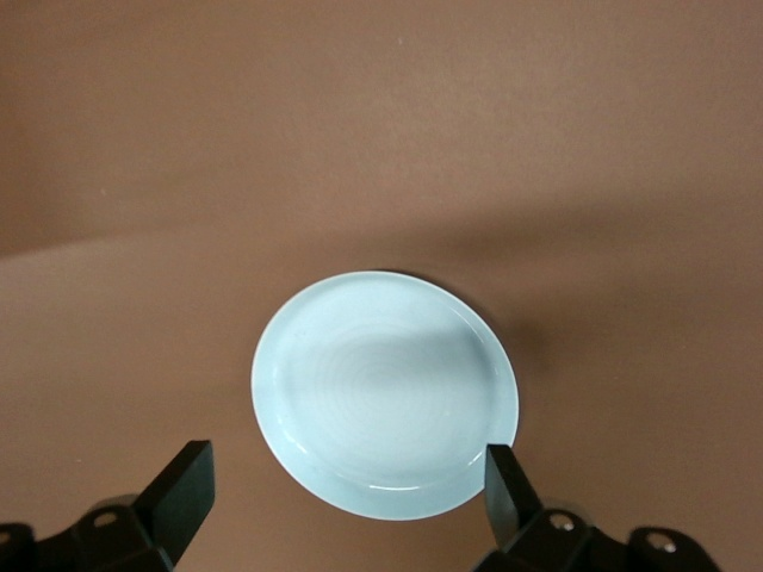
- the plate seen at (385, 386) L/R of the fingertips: right
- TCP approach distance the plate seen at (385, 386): 16.2 cm
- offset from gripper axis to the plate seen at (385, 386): 1.3 cm right / 3.0 cm down
